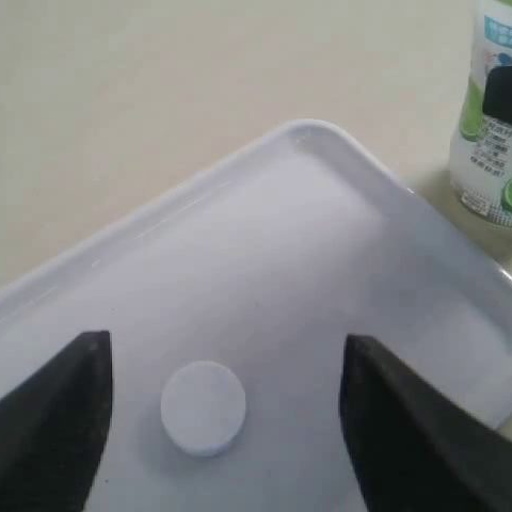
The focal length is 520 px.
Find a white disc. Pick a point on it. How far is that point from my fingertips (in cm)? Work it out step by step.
Where the fingertips would meet: at (233, 372), depth ≈ 12.0 cm
White disc: at (203, 395), depth ≈ 24.7 cm
Forward = object depth − fingertip depth = 24.7 − 12.0 = 12.7 cm
Right of the fingertips ≈ -1.2 cm
Down from the fingertips ≈ 4.4 cm
Straight-line distance = √(forward² + right² + down²) = √(12.7² + (-1.2)² + 4.4²) = 13.5 cm
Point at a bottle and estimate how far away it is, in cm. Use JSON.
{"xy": [509, 162], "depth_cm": 24.7}
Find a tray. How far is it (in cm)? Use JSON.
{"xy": [296, 245], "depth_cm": 29.8}
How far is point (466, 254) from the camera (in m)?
0.287
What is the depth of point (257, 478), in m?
0.237
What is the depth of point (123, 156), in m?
0.337
